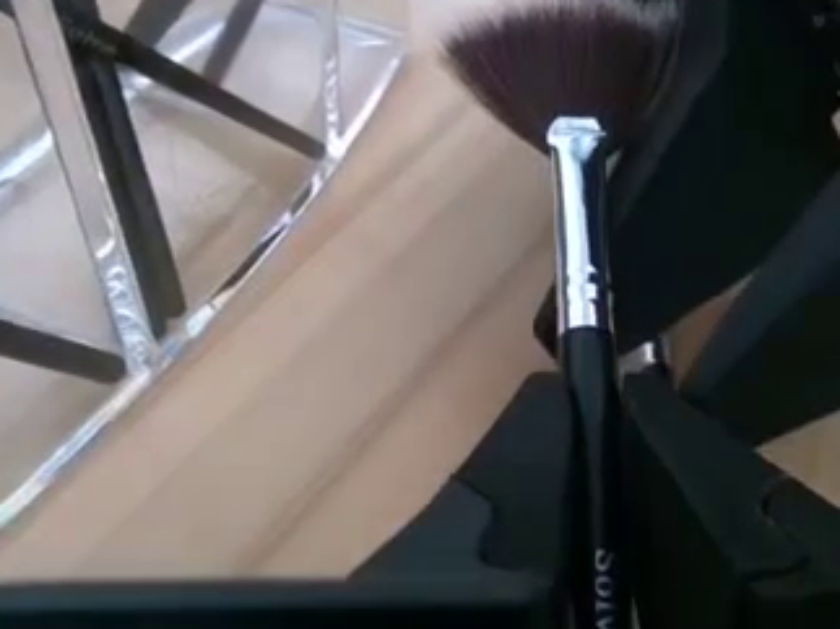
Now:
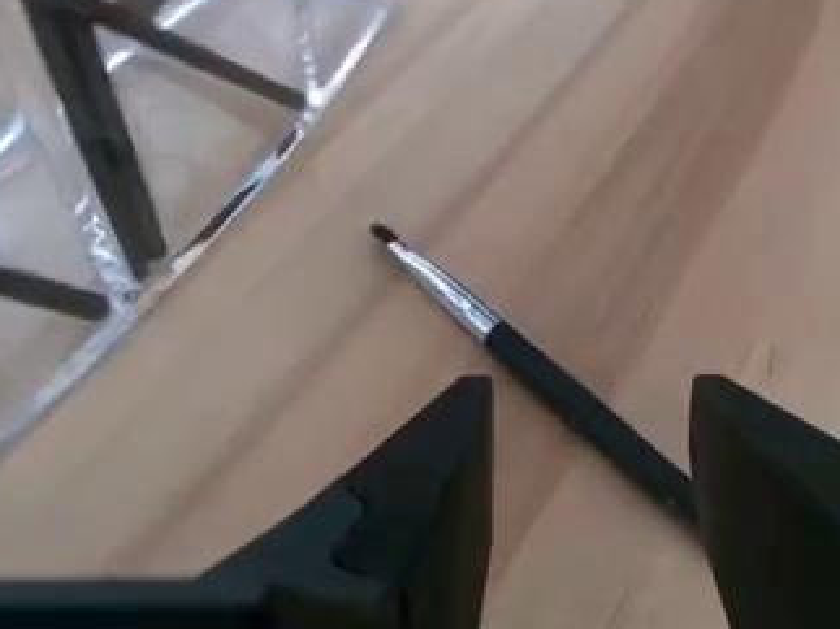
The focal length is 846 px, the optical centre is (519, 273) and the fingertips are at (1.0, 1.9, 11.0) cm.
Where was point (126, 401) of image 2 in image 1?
[138, 481]
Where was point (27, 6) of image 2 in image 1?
[67, 42]
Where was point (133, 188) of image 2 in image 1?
[152, 237]
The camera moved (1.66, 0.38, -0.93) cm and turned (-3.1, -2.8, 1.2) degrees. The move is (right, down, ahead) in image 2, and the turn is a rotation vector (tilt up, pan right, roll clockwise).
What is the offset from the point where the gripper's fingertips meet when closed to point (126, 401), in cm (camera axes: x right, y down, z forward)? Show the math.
Same point in image 1: (138, 481)
Lens distortion: small
With the camera's turn undone = (138, 481) rotated by (3.1, 2.8, -1.2) degrees = (195, 437)
Disparity in x = 195 - 126 = 69 px
Pixels from centre = 195 - 519 = -324 px
Depth = (focal length · move right - pixels from centre · move ahead) / disparity = (846 · 1.66 - (-324) · (-0.93)) / 69 = (1404.36 - 301.32) / 69 = 1103.04 / 69 = 16.0 cm
Right of the camera = (x - centre x) · depth / focal length = (126 - 519) · 16.0 / 846 = -7.4 cm
Down from the camera = (y - centre y) · depth / focal length = (401 - 273) · 16.0 / 846 = 2.4 cm
Offset = (right, down, depth) - fingertips = (-7.4, 2.4, 16.0) - (1.0, 1.9, 11.0) = (-8.4, 0.5, 5.0) cm
If I closed now, would that point be between the fingertips? no
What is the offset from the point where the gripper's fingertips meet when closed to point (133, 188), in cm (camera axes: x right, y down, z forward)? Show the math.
Same point in image 1: (152, 237)
Lens distortion: small
With the camera's turn undone = (152, 237) rotated by (3.1, 2.8, -1.2) degrees = (198, 199)
Disparity in x = 198 - 133 = 65 px
Pixels from centre = 198 - 519 = -321 px
Depth = (focal length · move right - pixels from centre · move ahead) / disparity = (846 · 1.66 - (-321) · (-0.93)) / 65 = (1404.36 - 298.53) / 65 = 1105.83 / 65 = 17.0 cm
Right of the camera = (x - centre x) · depth / focal length = (133 - 519) · 17.0 / 846 = -7.8 cm
Down from the camera = (y - centre y) · depth / focal length = (188 - 273) · 17.0 / 846 = -1.7 cm
Offset = (right, down, depth) - fingertips = (-7.8, -1.7, 17.0) - (1.0, 1.9, 11.0) = (-8.8, -3.6, 6.0) cm
If I closed now, would that point be between the fingertips? no
